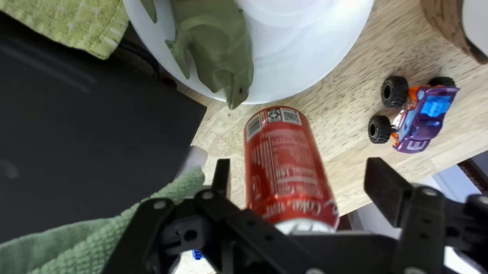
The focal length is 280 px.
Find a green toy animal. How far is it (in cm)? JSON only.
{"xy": [221, 50], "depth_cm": 18.8}
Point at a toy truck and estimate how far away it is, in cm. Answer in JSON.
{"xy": [423, 114], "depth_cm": 22.7}
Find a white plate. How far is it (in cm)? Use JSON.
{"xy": [305, 72], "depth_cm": 23.0}
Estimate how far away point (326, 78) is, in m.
0.253
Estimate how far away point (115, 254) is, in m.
0.085
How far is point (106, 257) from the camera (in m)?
0.099
